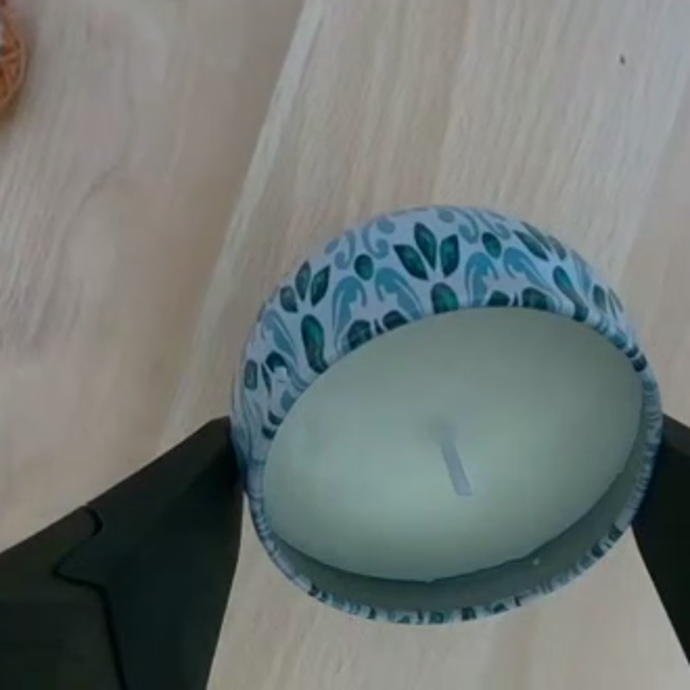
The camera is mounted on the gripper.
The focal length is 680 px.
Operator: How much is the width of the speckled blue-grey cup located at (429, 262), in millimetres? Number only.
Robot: 54
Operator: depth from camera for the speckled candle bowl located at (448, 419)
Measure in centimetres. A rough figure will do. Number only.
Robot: 10
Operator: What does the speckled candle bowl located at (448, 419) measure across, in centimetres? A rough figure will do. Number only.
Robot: 5
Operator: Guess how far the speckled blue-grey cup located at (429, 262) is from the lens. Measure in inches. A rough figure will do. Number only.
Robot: 3
